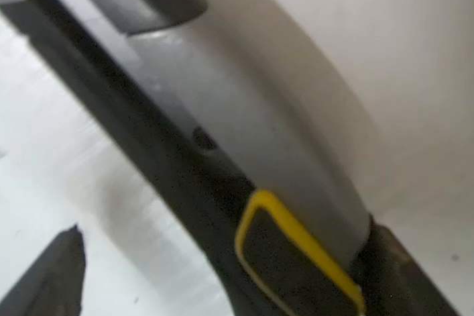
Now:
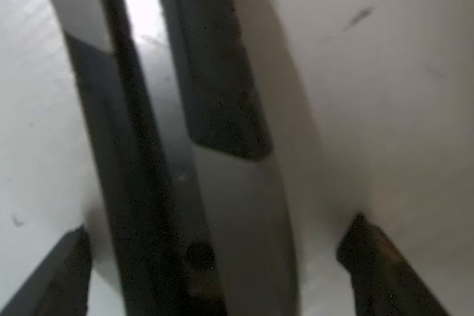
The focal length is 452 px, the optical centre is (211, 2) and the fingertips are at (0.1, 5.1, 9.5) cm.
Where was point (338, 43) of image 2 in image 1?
out of view
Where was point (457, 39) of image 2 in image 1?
out of view
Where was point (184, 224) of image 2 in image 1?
[174, 121]
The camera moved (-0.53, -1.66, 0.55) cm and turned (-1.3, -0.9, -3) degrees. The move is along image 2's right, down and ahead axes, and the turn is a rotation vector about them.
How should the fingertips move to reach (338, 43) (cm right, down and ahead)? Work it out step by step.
Same point in image 1: out of view, so can't triangulate
Depth by eye ~ 8.2 cm
Right of the camera = (x - centre x) * depth / focal length = (338 - 211) * 8.2 / 452 = 2.3 cm
Down from the camera = (y - centre y) * depth / focal length = (43 - 2) * 8.2 / 452 = 0.7 cm
Offset = (right, down, depth) - fingertips = (2.3, 0.7, 8.2) - (0.1, 5.1, 9.5) = (2.2, -4.4, -1.3) cm
Between the fingers? no
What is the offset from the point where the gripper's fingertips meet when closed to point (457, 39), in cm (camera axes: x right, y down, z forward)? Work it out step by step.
Same point in image 1: out of view, so can't triangulate
Depth by eye ~ 8.1 cm
Right of the camera = (x - centre x) * depth / focal length = (457 - 211) * 8.1 / 452 = 4.4 cm
Down from the camera = (y - centre y) * depth / focal length = (39 - 2) * 8.1 / 452 = 0.7 cm
Offset = (right, down, depth) - fingertips = (4.4, 0.7, 8.1) - (0.1, 5.1, 9.5) = (4.3, -4.4, -1.4) cm
Between the fingers? no
